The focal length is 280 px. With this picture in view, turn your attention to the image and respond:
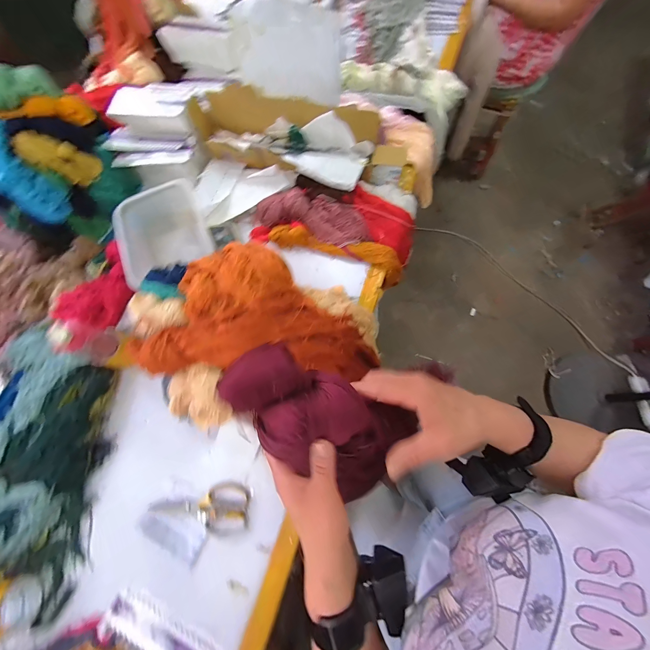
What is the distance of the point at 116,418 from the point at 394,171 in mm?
995

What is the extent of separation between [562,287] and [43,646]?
2.173 meters

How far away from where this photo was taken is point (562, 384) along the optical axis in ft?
4.148

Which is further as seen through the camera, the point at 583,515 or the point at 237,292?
the point at 237,292

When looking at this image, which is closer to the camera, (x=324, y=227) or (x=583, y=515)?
(x=583, y=515)

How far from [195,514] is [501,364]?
1.339m

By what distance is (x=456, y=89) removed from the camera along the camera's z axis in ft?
2.866

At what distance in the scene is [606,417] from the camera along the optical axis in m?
1.189

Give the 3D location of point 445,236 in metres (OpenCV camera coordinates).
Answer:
(0.656, -0.484, 1.514)

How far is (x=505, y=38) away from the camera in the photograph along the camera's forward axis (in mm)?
1175

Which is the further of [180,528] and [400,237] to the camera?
[400,237]

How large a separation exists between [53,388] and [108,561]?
404 millimetres

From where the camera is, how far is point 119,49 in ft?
3.021

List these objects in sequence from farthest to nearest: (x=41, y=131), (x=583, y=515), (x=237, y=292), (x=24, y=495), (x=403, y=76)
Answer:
(x=403, y=76) > (x=41, y=131) > (x=24, y=495) > (x=237, y=292) > (x=583, y=515)

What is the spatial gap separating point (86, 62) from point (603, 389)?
2.491 meters

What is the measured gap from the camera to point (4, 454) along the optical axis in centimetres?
60.7

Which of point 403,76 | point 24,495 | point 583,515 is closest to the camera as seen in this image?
point 583,515

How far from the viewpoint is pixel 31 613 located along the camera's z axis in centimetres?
55.7

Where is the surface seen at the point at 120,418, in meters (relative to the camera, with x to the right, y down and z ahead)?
(-0.497, 0.226, 0.672)

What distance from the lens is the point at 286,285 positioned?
1.620 ft

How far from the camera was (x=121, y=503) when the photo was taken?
0.624 meters

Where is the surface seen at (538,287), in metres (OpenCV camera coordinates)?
(1.128, -0.197, 1.462)

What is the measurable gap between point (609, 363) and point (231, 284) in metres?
1.680
